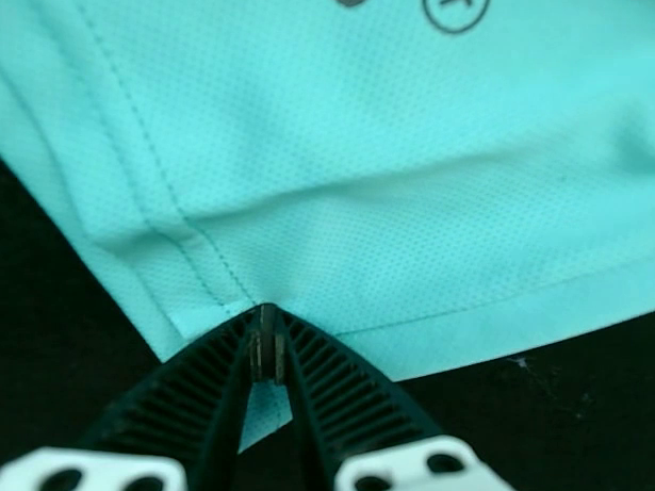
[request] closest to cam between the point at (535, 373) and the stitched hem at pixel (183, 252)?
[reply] The stitched hem at pixel (183, 252)
